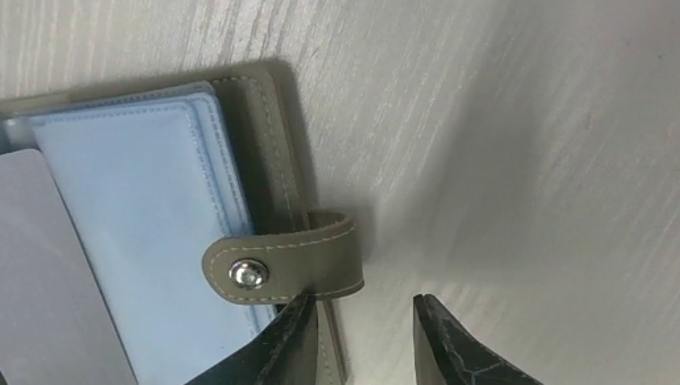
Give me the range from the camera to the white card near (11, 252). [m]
0.163

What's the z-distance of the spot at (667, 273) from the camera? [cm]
14.6

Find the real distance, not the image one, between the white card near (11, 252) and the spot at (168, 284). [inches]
1.7

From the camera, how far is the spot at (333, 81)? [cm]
14.7

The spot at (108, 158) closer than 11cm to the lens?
no

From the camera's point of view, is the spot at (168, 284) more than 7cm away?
yes

